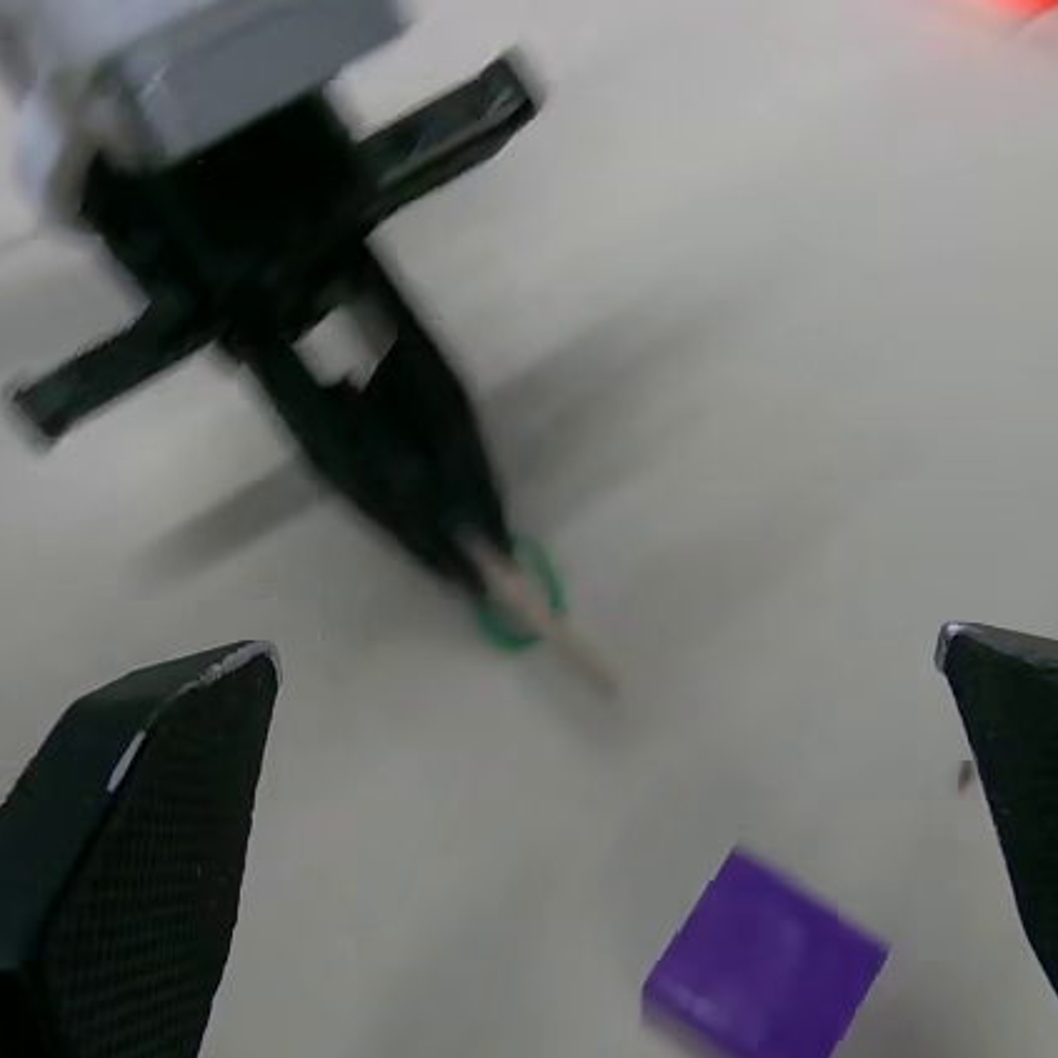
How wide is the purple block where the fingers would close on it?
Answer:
Close to 0.028 m.
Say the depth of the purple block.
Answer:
It's 0.151 m away.
